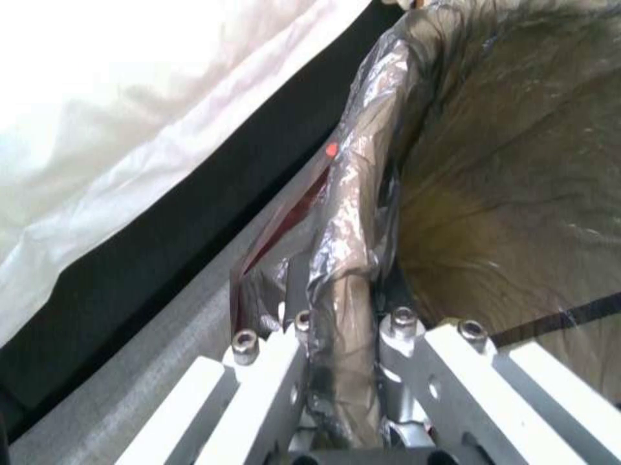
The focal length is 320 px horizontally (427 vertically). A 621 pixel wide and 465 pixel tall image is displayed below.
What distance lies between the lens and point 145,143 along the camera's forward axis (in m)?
0.202

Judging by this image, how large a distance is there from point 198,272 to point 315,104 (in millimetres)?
219

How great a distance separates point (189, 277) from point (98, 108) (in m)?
0.177

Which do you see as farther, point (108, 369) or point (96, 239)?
point (108, 369)

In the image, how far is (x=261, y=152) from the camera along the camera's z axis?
1.151 feet

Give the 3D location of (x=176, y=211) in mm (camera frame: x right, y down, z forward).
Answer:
(-112, -14, 273)

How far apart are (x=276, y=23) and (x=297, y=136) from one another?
15.7 cm

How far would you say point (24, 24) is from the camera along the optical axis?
0.459 feet

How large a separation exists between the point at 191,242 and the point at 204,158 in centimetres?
7.9

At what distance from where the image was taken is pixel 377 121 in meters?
0.116

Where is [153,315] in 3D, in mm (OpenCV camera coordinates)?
(-147, 58, 303)

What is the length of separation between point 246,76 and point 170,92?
0.226 ft

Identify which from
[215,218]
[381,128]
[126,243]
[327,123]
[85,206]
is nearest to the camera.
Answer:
[381,128]

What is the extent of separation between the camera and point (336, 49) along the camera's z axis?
42.5 cm

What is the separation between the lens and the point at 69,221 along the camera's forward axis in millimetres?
182

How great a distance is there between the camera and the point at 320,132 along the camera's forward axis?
0.467 m

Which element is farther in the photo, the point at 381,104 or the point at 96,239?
the point at 96,239

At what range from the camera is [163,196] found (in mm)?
254

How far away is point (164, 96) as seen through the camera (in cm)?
20.1

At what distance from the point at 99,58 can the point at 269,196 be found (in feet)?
0.809

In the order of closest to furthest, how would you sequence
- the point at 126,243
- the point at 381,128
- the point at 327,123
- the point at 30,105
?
the point at 381,128 < the point at 30,105 < the point at 126,243 < the point at 327,123

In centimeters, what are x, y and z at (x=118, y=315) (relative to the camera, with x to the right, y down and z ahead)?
(-15.7, 5.1, 26.4)
